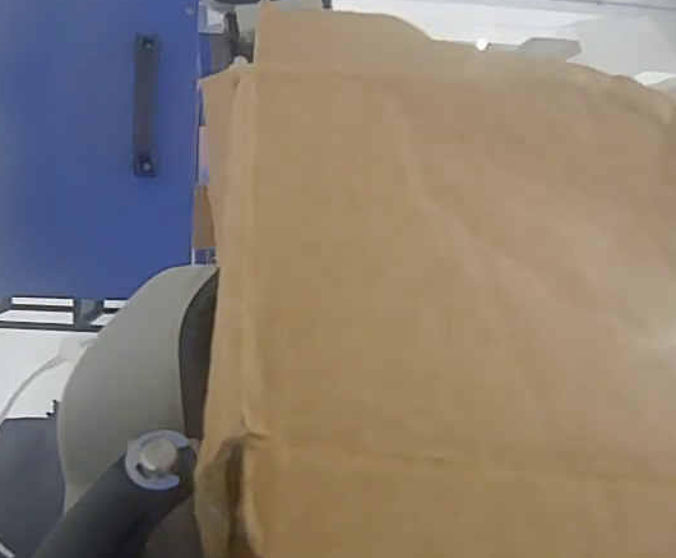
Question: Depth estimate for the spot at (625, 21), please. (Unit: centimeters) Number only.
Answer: 589.4

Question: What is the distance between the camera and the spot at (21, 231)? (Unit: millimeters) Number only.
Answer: 568

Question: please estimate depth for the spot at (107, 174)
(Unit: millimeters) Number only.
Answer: 609

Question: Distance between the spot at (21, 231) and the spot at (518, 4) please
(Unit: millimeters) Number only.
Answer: 6122

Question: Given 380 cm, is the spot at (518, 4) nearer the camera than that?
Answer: nope

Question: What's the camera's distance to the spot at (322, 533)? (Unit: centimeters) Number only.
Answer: 6.8

